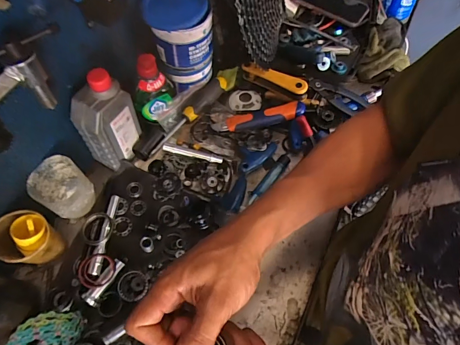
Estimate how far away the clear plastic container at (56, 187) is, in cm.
50.9
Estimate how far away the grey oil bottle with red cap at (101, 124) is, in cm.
52.1
